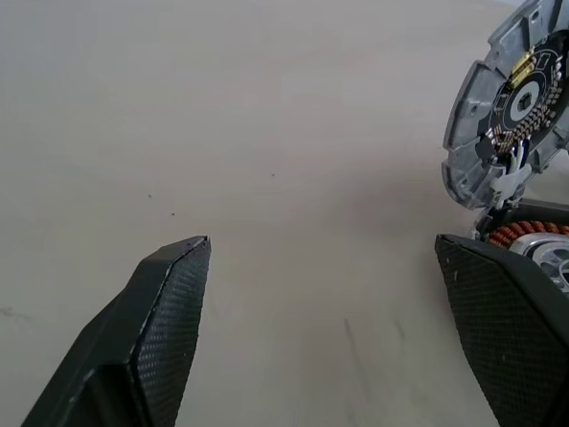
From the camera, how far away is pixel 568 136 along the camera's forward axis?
144mm

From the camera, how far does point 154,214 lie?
0.156m

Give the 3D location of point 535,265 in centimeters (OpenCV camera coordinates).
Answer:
(5.0, 1.0, 7.3)

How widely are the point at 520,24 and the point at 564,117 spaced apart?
0.057 metres

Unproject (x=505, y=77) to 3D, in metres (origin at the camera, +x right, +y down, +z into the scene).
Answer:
(0.065, -0.040, 0.110)

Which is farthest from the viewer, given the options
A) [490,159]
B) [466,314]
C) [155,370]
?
[490,159]

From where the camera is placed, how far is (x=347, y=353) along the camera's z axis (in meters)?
0.120

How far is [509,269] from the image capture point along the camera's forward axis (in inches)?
2.82

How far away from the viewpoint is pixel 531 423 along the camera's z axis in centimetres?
6.4

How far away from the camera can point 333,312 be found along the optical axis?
0.428 feet

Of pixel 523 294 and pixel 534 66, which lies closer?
pixel 523 294

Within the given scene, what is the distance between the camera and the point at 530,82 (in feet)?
0.402

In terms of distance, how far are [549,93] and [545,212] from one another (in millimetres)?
48

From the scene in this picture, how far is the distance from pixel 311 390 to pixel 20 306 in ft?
0.320

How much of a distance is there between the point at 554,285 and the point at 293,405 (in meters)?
0.072

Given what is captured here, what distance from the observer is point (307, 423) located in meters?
0.102

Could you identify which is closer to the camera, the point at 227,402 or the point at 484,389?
the point at 484,389

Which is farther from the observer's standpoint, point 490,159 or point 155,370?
point 490,159

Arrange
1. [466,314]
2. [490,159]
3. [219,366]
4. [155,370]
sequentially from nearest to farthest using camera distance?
[155,370]
[466,314]
[219,366]
[490,159]

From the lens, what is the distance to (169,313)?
0.228 ft

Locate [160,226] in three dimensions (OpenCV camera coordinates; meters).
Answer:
(-0.050, 0.005, 0.152)

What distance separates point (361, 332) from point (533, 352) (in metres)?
0.067
